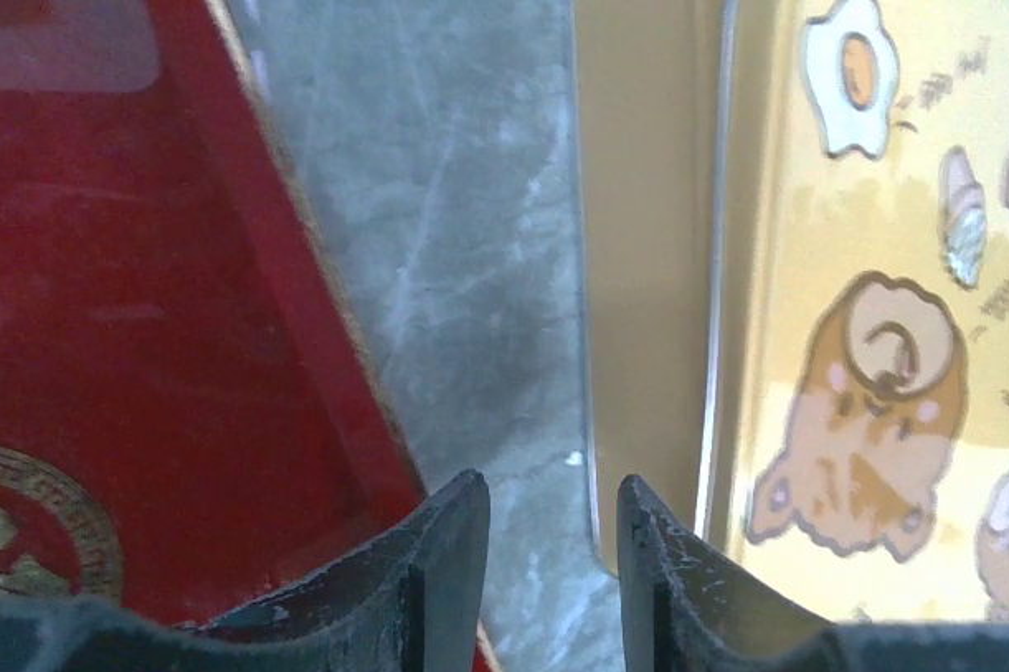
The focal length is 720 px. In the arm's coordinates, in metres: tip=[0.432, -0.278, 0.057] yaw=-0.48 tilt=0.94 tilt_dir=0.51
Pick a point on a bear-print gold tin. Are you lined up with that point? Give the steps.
Bear-print gold tin: pixel (928, 123)
Going straight down, the gripper lands at: (464, 451)
Error right in the picture ≈ 0.081 m
Error up in the picture ≈ 0.079 m
Picture right, in the arm's axes = (cos(yaw), sin(yaw)) = (cos(-0.48), sin(-0.48)) = (0.887, -0.462)
Picture up, in the arm's axes = (-sin(yaw), cos(yaw)) = (0.462, 0.887)
Move = error right × picture right + error up × picture up = 0.081 × (0.887, -0.462) + 0.079 × (0.462, 0.887) = (0.108, 0.033) m
Goal = tip + move = (0.432, -0.278) + (0.108, 0.033) = (0.540, -0.245) m
Distance to move = √(0.108² + 0.033²) = 0.113 m
Lined up (within 0.02 m)? 0.113 ≥ 0.02, so no
